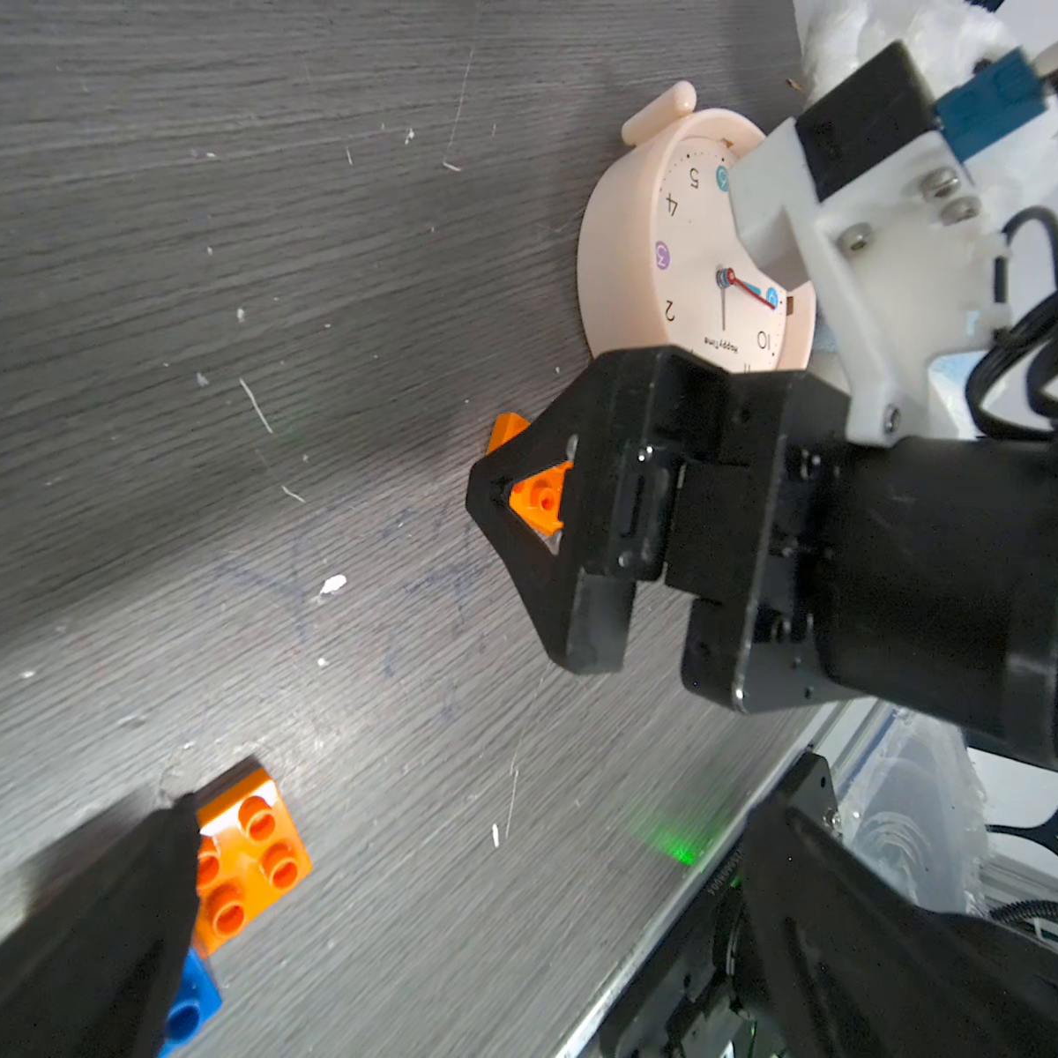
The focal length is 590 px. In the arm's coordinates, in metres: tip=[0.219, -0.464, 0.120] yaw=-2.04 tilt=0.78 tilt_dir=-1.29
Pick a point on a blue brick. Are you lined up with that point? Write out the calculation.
Blue brick: at (197, 1004)
Going straight down, the gripper lands at: (262, 701)
Error right in the image ~ -0.024 m
Error up in the image ~ -0.055 m
Image right, in the arm's axes = (cos(yaw), sin(yaw)) = (cos(-2.04), sin(-2.04)) = (-0.452, -0.892)
Image up, in the arm's axes = (-sin(yaw), cos(yaw)) = (0.892, -0.452)
Move = error right * image right + error up * image up = -0.024 * (-0.452, -0.892) + (-0.055) * (0.892, -0.452) = (-0.038, 0.046) m
Goal = tip + move = (0.219, -0.464) + (-0.038, 0.046) = (0.181, -0.418) m
Distance to move = sqrt((-0.038)**2 + 0.046**2) = 0.060 m
Lined up (within 0.02 m)? 0.060 >= 0.02, so no
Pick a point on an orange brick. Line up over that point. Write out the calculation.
Orange brick: at (256, 861)
Going straight down, the gripper lands at: (262, 701)
Error right in the image ~ -0.004 m
Error up in the image ~ -0.039 m
Image right, in the arm's axes = (cos(yaw), sin(yaw)) = (cos(-2.04), sin(-2.04)) = (-0.452, -0.892)
Image up, in the arm's axes = (-sin(yaw), cos(yaw)) = (0.892, -0.452)
Move = error right * image right + error up * image up = -0.004 * (-0.452, -0.892) + (-0.039) * (0.892, -0.452) = (-0.033, 0.021) m
Goal = tip + move = (0.219, -0.464) + (-0.033, 0.021) = (0.186, -0.443) m
Distance to move = sqrt((-0.033)**2 + 0.021**2) = 0.039 m
Lined up to begin with (within 0.02 m)? 0.039 >= 0.02, so no
